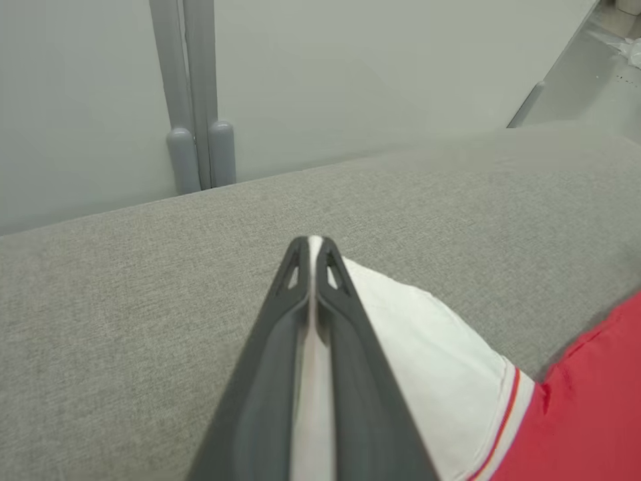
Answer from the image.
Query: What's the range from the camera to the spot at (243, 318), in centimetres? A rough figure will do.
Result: Approx. 19 centimetres.
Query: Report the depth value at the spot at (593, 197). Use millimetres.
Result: Approx. 364 millimetres.
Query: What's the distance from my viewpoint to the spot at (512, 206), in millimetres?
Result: Approx. 318 millimetres.
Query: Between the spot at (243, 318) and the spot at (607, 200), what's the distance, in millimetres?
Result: Approx. 416 millimetres.
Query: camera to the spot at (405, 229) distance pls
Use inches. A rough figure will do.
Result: Approx. 10 inches.
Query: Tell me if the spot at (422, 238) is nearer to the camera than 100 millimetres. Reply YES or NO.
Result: NO.
